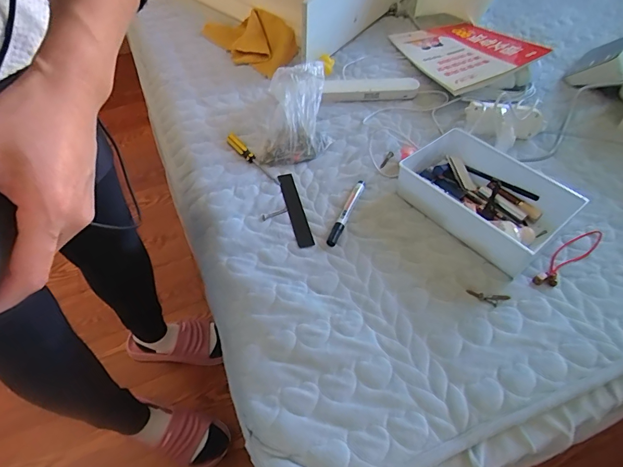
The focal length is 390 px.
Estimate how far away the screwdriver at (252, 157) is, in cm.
65.4
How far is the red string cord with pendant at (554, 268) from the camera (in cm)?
54.4
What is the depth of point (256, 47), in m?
0.820
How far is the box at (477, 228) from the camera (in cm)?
57.9
